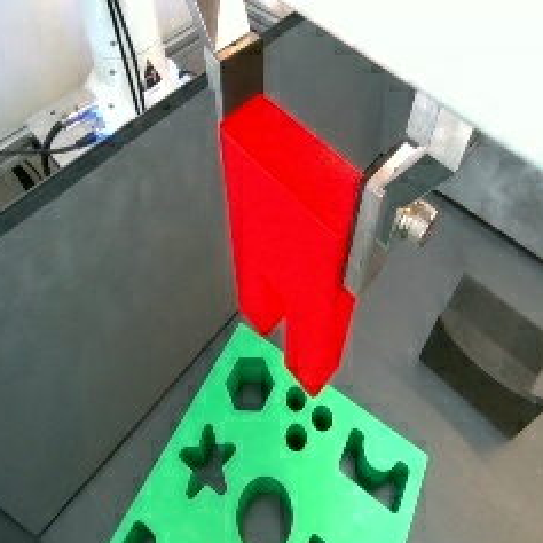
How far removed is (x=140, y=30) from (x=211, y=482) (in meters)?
0.479

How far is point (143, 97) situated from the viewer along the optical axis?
1.827 feet

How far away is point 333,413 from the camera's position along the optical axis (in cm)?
37.6

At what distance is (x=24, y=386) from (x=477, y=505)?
0.484 m

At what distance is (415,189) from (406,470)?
31.3 centimetres

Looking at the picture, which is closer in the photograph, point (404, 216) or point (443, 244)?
point (404, 216)

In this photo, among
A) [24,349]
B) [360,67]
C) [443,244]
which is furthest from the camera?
[360,67]

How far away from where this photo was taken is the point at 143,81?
1.864 ft

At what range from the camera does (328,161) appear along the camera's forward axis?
14.0 centimetres

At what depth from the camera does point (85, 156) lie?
41.8 cm

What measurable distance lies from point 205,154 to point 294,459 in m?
0.299

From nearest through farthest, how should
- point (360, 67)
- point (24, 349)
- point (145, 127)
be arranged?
point (24, 349) < point (145, 127) < point (360, 67)

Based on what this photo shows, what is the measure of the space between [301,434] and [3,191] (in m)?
0.708

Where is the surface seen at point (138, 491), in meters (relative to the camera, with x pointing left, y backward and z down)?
(0.146, -0.391, 0.182)

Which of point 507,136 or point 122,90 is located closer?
point 507,136

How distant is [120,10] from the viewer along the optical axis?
0.484 m

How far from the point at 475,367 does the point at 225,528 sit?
295mm

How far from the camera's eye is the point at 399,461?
13.91 inches

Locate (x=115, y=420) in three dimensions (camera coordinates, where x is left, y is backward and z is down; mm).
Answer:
(179, -409, 129)

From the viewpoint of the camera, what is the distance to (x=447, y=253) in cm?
54.1

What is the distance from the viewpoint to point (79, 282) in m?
0.391

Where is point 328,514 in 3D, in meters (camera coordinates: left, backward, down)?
(-0.054, -0.331, 0.170)

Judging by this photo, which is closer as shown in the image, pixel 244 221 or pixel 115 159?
pixel 244 221
